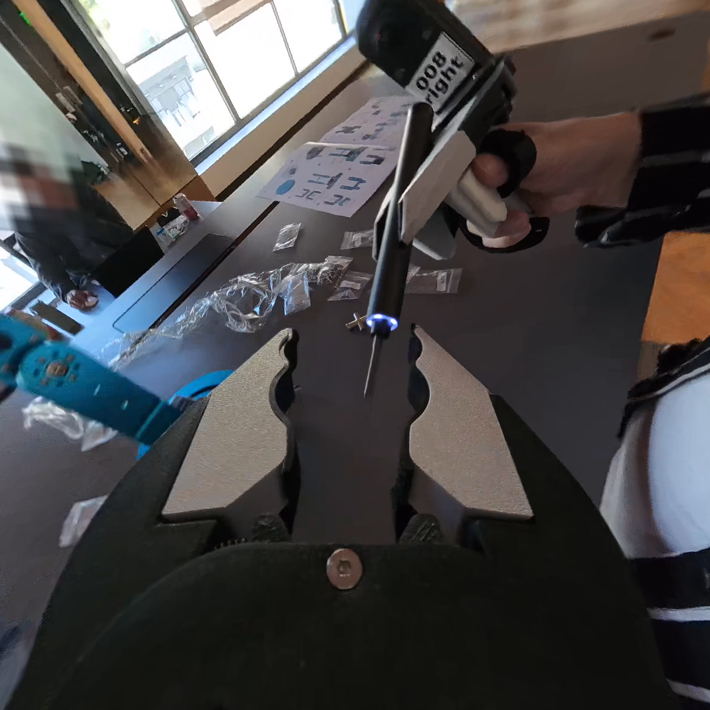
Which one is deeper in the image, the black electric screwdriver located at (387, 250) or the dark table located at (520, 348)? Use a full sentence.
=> Comparing how far the dark table located at (520, 348) and the black electric screwdriver located at (387, 250) are from the camera, the farther is the dark table.
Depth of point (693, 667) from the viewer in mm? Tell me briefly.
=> The scene depth at point (693, 667) is 198 millimeters.
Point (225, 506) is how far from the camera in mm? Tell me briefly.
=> Along the camera's viewing axis, point (225, 506) is 63 millimeters out.
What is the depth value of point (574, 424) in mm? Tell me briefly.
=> Looking through the camera, point (574, 424) is about 242 millimeters away.
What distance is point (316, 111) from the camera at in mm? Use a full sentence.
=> From where the picture was taken, point (316, 111) is about 4123 millimeters away.
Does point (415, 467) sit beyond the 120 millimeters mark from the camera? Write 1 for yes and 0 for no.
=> 0
